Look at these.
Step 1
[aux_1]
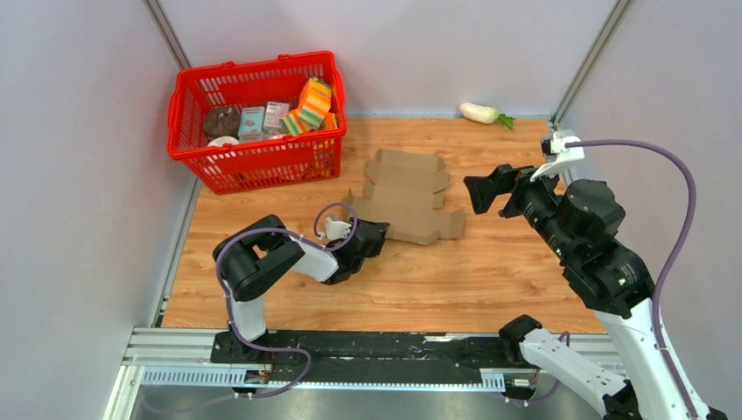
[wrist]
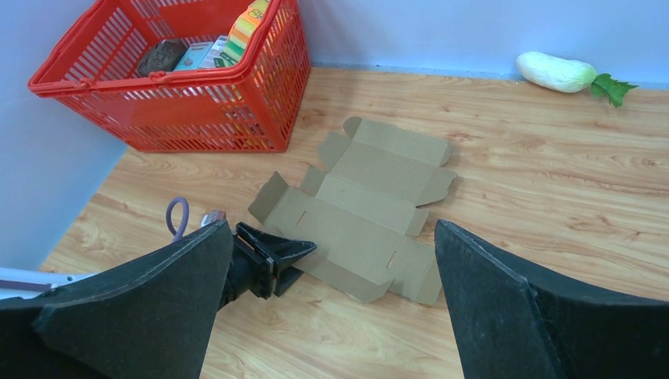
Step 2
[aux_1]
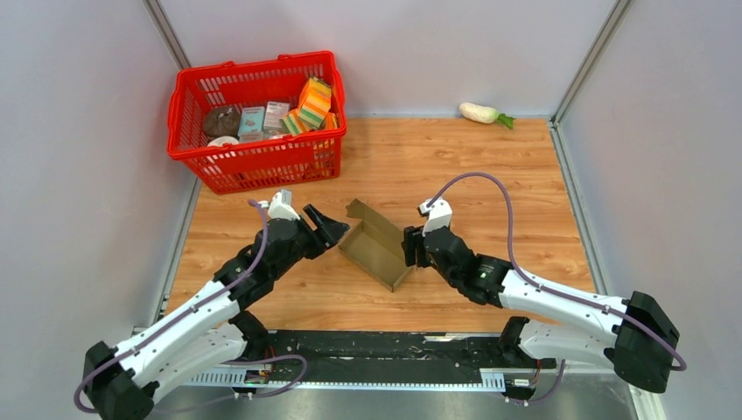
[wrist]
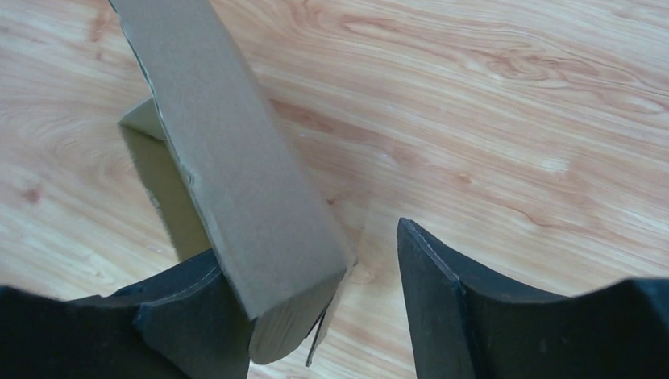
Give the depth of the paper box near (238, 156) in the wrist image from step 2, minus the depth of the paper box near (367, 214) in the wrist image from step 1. -0.485 m
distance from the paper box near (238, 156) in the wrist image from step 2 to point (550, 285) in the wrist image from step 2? 0.242 m
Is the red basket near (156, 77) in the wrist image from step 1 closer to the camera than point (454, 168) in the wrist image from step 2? no
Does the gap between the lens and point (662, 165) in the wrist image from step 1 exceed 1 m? no
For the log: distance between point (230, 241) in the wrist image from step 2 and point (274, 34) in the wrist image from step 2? 0.265 m
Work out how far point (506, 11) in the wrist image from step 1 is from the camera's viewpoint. 0.578 m
